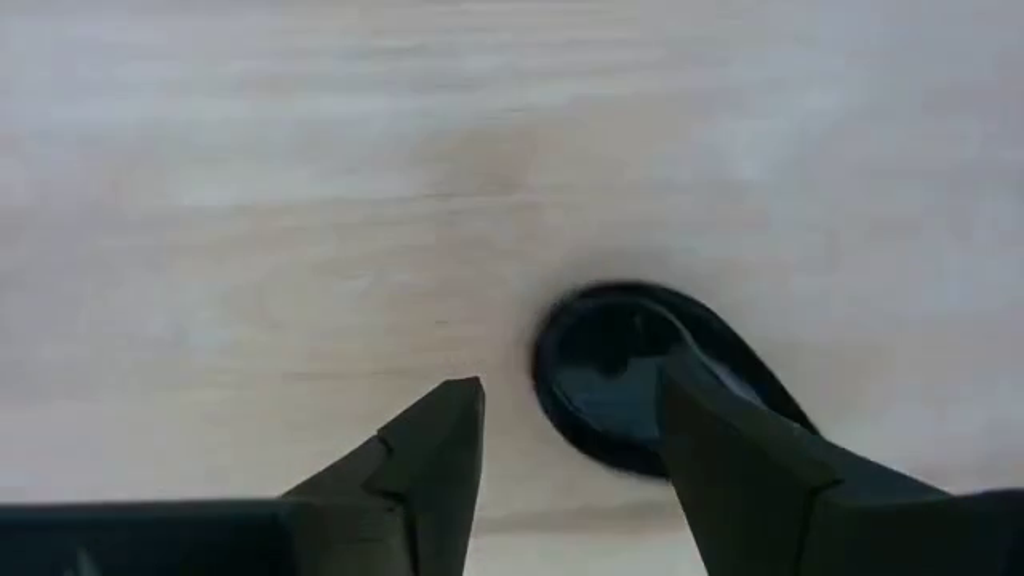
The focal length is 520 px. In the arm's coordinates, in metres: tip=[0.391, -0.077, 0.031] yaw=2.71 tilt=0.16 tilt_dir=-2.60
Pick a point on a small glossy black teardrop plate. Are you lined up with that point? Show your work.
Small glossy black teardrop plate: pixel (616, 376)
Going straight down, the gripper lands at: (541, 334)
Error right in the image ≈ 0.021 m
Error up in the image ≈ -0.011 m
Image right, in the arm's axes = (cos(yaw), sin(yaw)) = (cos(2.71), sin(2.71)) = (-0.908, 0.418)
Image up, in the arm's axes = (-sin(yaw), cos(yaw)) = (-0.418, -0.908)
Move = error right * image right + error up * image up = 0.021 * (-0.908, 0.418) + (-0.011) * (-0.418, -0.908) = (-0.014, 0.019) m
Target = tip + move = (0.391, -0.077) + (-0.014, 0.019) = (0.377, -0.058) m
Length of the move = sqrt((-0.014)^2 + 0.019^2) = 0.024 m
Lined up (within 0.02 m)? 0.024 >= 0.02, so no
